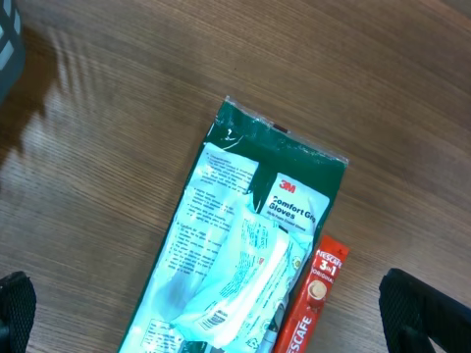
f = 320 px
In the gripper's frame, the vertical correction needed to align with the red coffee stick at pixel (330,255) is 12.8 cm down.
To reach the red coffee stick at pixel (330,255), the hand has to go right.
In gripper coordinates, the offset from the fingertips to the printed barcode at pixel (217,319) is 0.3 cm right, 13.0 cm down and 9.8 cm forward.
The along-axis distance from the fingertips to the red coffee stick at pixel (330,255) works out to 16.8 cm.
